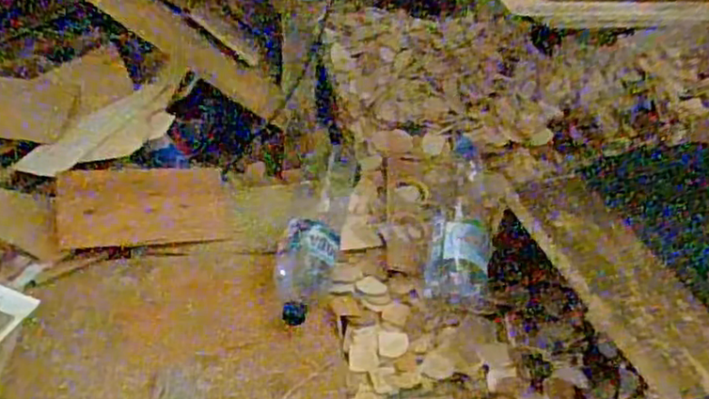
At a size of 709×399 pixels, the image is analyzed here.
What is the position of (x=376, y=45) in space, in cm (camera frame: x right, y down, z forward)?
(4.0, -27.9, 120.1)

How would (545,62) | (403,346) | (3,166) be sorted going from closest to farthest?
(403,346), (3,166), (545,62)

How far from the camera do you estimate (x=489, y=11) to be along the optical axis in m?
1.20

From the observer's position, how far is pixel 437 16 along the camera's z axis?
47.98 inches

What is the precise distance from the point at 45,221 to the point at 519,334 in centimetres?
71.5

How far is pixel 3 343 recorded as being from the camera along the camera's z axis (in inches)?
29.64

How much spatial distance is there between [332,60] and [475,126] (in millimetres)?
279

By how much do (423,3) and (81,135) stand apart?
642mm

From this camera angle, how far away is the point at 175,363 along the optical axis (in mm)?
867

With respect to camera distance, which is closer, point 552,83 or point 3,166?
point 3,166

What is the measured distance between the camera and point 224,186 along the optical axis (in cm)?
106.6

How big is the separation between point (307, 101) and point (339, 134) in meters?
0.08

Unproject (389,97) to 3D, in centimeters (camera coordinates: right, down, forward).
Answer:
(6.3, -18.1, 117.5)

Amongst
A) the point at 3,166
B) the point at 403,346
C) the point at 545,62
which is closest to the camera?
the point at 403,346

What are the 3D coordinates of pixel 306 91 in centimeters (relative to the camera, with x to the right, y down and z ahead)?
(-7.8, -17.3, 106.4)

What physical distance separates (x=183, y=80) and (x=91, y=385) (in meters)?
0.51

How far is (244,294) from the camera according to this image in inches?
37.56

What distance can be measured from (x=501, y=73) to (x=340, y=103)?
29.1 centimetres

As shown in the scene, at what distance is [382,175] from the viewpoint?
1.10 meters

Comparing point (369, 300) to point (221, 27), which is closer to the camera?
point (369, 300)

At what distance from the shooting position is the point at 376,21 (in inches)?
47.45

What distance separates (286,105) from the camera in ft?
3.50

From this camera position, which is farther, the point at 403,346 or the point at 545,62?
the point at 545,62
